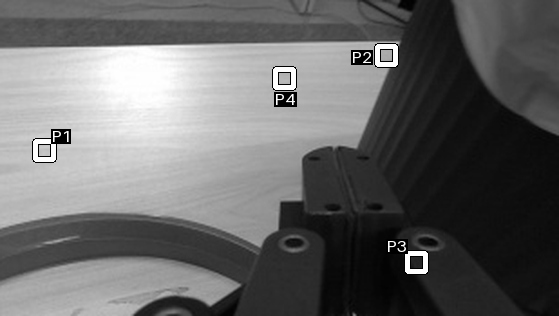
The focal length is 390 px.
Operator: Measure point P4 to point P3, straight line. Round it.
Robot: Approx. 28 centimeters
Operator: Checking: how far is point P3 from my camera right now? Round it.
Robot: Approx. 7 centimeters
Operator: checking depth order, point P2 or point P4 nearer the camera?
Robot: Point P4
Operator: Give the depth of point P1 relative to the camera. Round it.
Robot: Approx. 24 centimeters
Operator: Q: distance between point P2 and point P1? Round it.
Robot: Approx. 30 centimeters
